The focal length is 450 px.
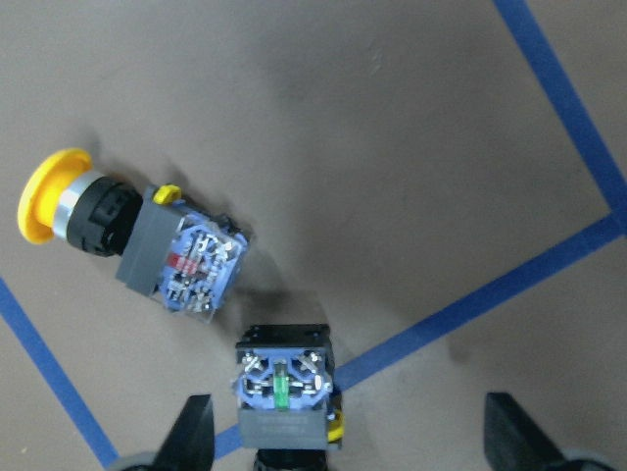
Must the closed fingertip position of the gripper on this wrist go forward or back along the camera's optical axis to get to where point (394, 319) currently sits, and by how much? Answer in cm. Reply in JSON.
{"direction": "forward", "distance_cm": 2.4}

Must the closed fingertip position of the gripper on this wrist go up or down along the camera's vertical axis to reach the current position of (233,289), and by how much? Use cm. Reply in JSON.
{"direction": "up", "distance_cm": 3.6}

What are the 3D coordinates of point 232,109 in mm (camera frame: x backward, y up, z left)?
(-179, 50, 34)

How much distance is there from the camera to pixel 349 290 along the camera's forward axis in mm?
184

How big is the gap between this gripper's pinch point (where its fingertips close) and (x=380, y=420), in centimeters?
3.9

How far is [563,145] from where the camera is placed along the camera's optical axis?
17.3 centimetres

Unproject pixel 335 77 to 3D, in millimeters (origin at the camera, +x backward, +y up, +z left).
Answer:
(-175, 61, -7)

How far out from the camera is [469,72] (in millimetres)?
172

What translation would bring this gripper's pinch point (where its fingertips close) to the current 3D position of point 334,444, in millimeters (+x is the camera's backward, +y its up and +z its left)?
(-3, -17, 6)

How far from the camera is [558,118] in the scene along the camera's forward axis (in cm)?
17.2

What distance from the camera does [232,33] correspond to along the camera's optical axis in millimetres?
175

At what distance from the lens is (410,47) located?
0.564 ft

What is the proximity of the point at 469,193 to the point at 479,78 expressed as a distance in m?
0.043

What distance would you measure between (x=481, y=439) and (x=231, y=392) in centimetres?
10.7

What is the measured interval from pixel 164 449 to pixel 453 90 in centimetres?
15.3

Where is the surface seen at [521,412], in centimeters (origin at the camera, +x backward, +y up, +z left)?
(-13.0, -5.1, -5.9)

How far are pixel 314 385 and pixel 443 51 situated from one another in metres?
0.132

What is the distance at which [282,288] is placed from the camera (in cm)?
18.6

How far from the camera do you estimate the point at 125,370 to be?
196 millimetres

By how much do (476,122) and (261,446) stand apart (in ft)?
0.477

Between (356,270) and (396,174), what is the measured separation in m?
0.041

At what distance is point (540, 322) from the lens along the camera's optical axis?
181 millimetres
